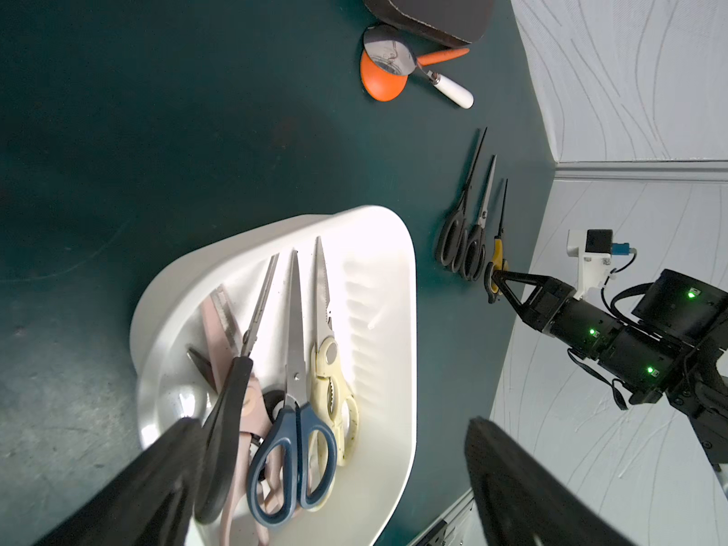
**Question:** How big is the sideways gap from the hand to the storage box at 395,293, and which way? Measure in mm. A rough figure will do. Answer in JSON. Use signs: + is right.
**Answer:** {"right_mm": 40}

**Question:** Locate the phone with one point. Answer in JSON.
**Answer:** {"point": null}

